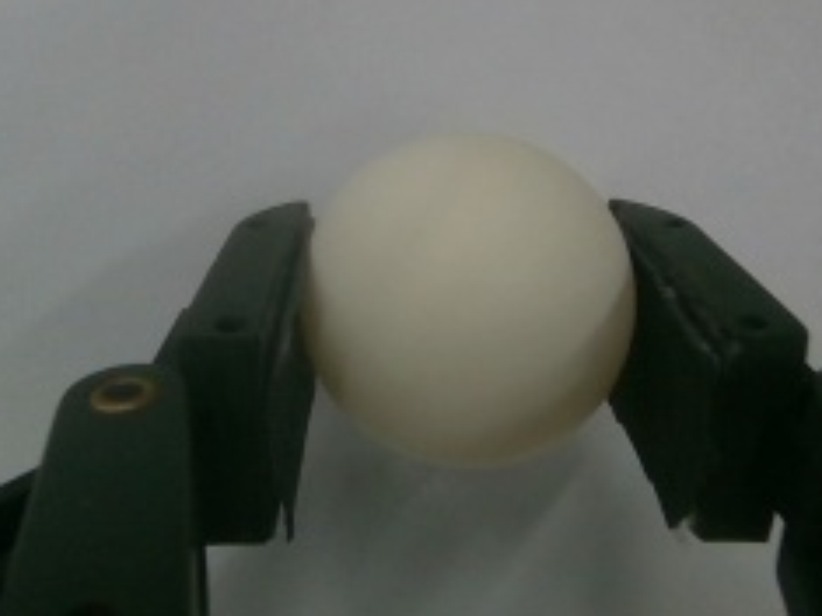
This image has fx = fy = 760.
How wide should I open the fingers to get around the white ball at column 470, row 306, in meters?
0.035 meters.
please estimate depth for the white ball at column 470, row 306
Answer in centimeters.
7.6 centimeters.
